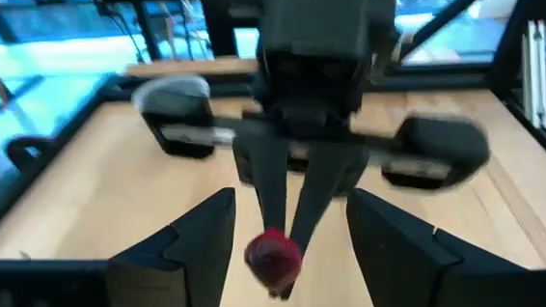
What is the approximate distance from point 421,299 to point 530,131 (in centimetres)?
52.4

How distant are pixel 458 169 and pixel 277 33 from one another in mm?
125

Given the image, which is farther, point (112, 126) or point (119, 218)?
point (112, 126)

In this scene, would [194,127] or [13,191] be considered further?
[13,191]

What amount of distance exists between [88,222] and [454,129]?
1.329 feet

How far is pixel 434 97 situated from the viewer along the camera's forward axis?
20.93 inches

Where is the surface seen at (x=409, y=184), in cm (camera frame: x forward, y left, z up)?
(21.2, -9.1, -2.1)

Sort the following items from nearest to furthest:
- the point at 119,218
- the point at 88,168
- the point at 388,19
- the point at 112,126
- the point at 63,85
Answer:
the point at 388,19
the point at 119,218
the point at 88,168
the point at 112,126
the point at 63,85

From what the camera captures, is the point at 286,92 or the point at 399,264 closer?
the point at 399,264

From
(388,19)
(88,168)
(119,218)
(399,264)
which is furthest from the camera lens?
(88,168)

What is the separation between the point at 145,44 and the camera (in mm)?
2049

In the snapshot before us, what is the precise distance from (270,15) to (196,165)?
335 millimetres

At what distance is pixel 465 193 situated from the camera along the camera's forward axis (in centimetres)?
37.6

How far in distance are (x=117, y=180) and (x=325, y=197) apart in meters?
0.373

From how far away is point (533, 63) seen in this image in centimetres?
45.9

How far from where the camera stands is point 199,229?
0.074 meters

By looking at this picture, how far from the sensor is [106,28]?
283.3cm

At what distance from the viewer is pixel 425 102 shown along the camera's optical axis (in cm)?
52.4

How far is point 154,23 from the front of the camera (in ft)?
6.555

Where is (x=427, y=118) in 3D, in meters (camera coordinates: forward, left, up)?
(0.172, -0.084, 0.019)

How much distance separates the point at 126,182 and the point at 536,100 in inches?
23.79

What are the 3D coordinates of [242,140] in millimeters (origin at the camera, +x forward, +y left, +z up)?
(175, 17, 7)

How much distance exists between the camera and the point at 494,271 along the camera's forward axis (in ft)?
0.184
